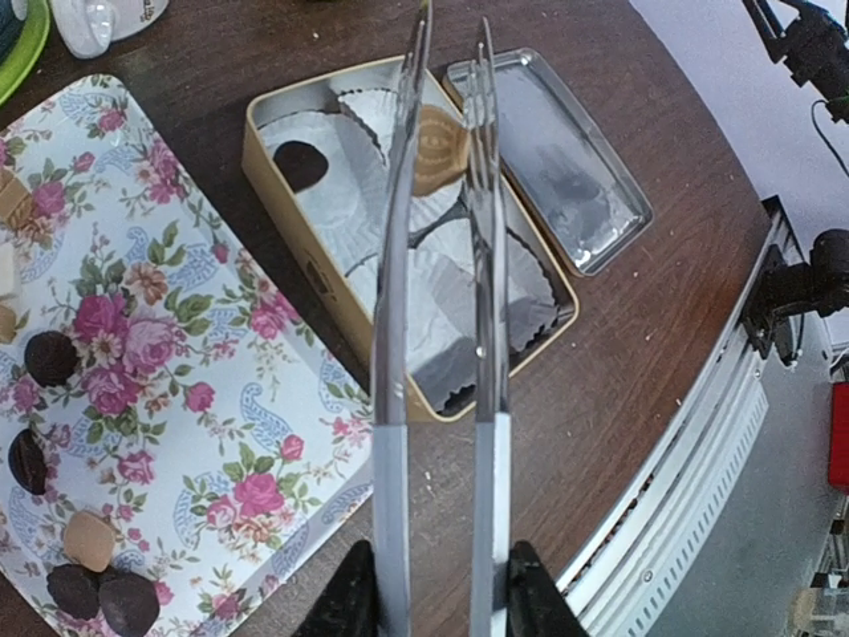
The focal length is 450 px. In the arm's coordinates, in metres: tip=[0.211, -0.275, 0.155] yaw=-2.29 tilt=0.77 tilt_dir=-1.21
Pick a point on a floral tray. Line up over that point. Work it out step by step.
Floral tray: at (199, 398)
Spot straight below the gripper: (441, 562)
Offset right in the image ≈ -0.069 m
Offset up in the image ≈ 0.044 m
Image right, in the arm's axes = (cos(yaw), sin(yaw)) = (cos(-2.29), sin(-2.29)) = (-0.659, -0.752)
Image up, in the arm's axes = (-sin(yaw), cos(yaw)) = (0.752, -0.659)
Move = offset right · image right + offset up · image up = -0.069 · (-0.659, -0.752) + 0.044 · (0.752, -0.659) = (0.079, 0.023) m
New position = tip + move = (0.211, -0.275) + (0.079, 0.023) = (0.290, -0.252) m
Length of the move = √(0.079² + 0.023²) = 0.082 m
Already lined up (within 0.02 m)? 0.082 ≥ 0.02, so no
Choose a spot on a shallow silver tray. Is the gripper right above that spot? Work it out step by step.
Shallow silver tray: at (557, 158)
Spot straight below the gripper: (441, 562)
Offset right in the image ≈ 0.167 m
Offset up in the image ≈ 0.246 m
Image right, in the arm's axes = (cos(yaw), sin(yaw)) = (cos(-2.29), sin(-2.29)) = (-0.659, -0.752)
Image up, in the arm's axes = (-sin(yaw), cos(yaw)) = (0.752, -0.659)
Move = offset right · image right + offset up · image up = 0.167 · (-0.659, -0.752) + 0.246 · (0.752, -0.659) = (0.075, -0.288) m
New position = tip + move = (0.211, -0.275) + (0.075, -0.288) = (0.286, -0.563) m
Length of the move = √(0.075² + (-0.288)²) = 0.298 m
Lined up (within 0.02 m)? 0.298 ≥ 0.02, so no
